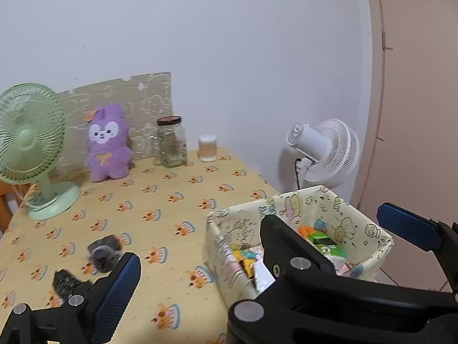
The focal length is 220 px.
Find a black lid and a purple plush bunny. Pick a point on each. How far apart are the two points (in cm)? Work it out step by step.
Black lid: pixel (167, 120), depth ~ 58.5 cm
Purple plush bunny: pixel (109, 156), depth ~ 55.9 cm
Gap in the image plane ~ 19.0 cm
Depth gap = 58.5 - 55.9 = 2.6 cm
Distance = sqrt(gap in the image plane**2 + depth gap**2) = sqrt(19.0**2 + 2.6**2) = 19.2 cm
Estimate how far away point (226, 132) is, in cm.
78.6
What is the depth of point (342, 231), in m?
0.28
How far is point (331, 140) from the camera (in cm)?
73.5
